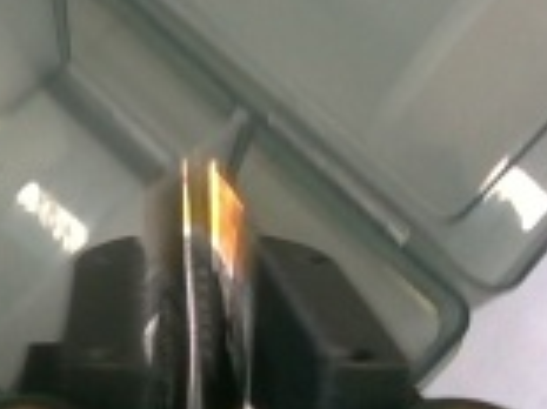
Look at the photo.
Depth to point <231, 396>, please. ~9.1 cm
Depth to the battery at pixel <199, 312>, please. ~9.2 cm
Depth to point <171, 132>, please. ~17.1 cm
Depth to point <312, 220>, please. ~16.9 cm
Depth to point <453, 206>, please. ~17.6 cm
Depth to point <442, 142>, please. ~18.2 cm
